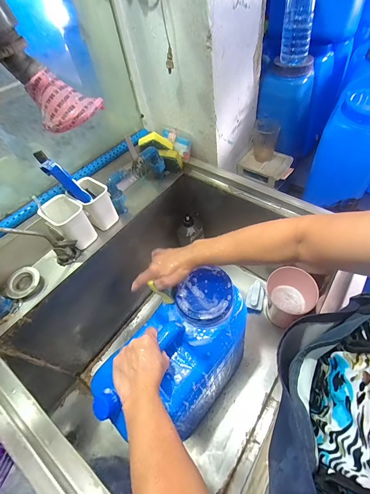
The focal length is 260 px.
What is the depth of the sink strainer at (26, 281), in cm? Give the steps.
Edge pixels: (5, 283), (43, 283)
True size across the line of sight ≈ 8.6 cm
Size in the image = 43 - 5 = 38 px
Distance = focal length × true size / size in the image = 260 × 8.6 / 38 = 58.8 cm
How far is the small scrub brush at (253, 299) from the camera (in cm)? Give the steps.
Edge pixels: (257, 279), (253, 313)
True size across the line of sight ≈ 12.0 cm
Size in the image = √((257 - 253)² + (313 - 279)²) = 34 px
Distance = focal length × true size / size in the image = 260 × 12.0 / 34 = 91.8 cm
